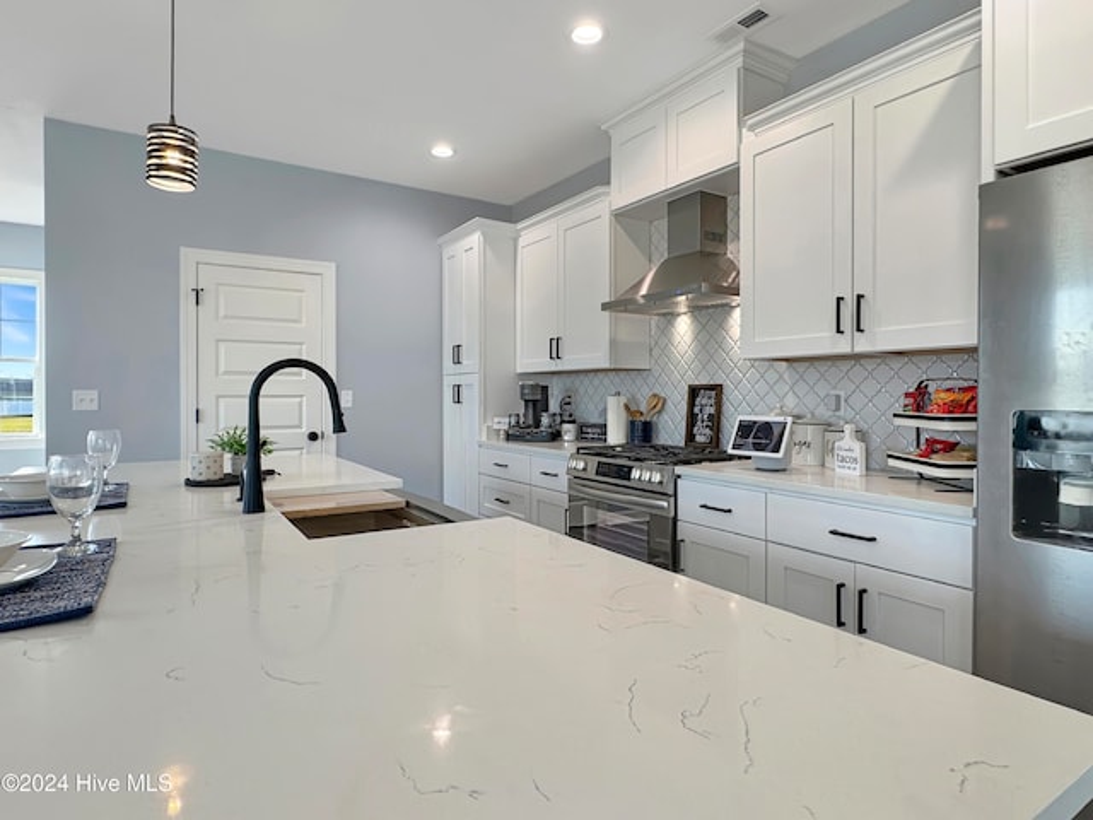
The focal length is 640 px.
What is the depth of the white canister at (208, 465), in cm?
219.1
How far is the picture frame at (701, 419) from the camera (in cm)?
344.8
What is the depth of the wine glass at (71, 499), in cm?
113.9
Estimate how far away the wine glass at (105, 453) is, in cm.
197.9
